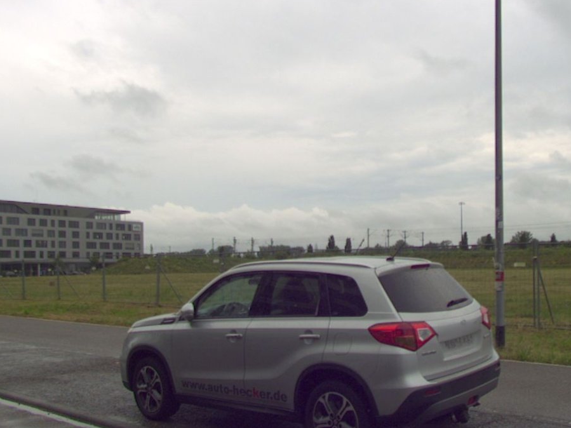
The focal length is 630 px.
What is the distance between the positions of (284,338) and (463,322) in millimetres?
1483

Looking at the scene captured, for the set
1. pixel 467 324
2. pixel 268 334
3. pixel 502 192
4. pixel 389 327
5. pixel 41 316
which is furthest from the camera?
pixel 41 316

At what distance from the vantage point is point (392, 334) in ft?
15.5

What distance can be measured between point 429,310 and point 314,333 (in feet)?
3.07

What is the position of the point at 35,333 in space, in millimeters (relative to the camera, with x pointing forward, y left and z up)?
(14823, 5768, -2700)

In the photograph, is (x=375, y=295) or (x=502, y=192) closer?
(x=375, y=295)

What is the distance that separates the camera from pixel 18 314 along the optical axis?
1991cm

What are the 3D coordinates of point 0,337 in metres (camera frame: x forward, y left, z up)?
(14.12, 6.25, -2.67)

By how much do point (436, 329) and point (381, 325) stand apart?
432 mm

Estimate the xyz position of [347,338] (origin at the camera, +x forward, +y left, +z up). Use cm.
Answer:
(486, -49, -94)

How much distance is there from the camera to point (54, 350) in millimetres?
11968

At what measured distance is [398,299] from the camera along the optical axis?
477cm

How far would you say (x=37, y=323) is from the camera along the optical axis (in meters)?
16.8

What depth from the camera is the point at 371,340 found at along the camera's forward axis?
471 cm

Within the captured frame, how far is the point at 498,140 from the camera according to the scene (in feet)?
33.2

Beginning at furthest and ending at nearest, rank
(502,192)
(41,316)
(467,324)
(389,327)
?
(41,316) > (502,192) > (467,324) > (389,327)

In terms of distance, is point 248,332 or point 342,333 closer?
point 342,333

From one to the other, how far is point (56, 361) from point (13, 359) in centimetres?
96

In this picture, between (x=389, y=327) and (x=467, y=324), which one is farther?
(x=467, y=324)

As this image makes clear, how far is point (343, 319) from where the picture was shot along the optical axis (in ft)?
16.2

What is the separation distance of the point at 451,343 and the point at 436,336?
130 mm

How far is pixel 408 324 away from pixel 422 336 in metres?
0.14

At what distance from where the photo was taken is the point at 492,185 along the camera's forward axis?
9957mm
